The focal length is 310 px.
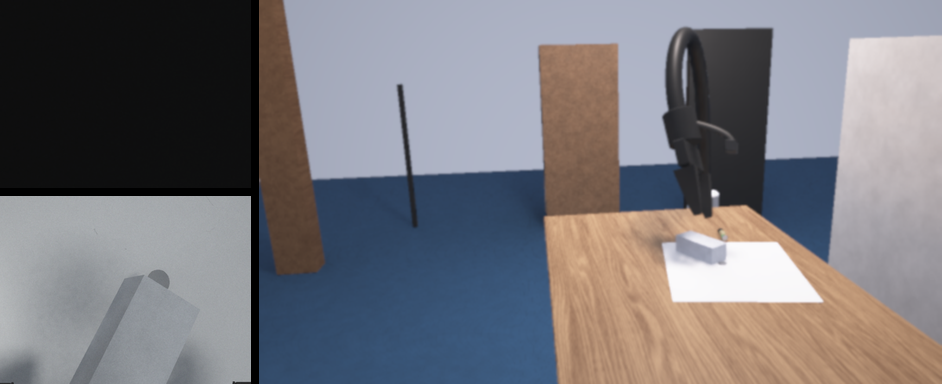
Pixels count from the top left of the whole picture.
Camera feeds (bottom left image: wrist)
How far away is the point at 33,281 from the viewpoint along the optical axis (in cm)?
20.3

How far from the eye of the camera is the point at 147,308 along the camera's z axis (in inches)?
7.47

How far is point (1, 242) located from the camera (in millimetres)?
197

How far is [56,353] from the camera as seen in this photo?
207 mm

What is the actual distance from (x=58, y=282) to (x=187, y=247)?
0.10 meters

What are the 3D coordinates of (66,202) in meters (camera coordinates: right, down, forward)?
(-0.039, -0.058, 0.212)

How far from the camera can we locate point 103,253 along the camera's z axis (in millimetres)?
219

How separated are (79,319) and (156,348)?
0.187ft

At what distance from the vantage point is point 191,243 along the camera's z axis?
244 millimetres

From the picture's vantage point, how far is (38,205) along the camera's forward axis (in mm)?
206

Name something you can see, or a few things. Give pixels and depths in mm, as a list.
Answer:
- coin [160,277]: 231 mm
- block [129,357]: 185 mm

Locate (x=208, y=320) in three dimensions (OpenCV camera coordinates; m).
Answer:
(0.066, 0.025, 0.247)

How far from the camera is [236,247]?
10.16 inches
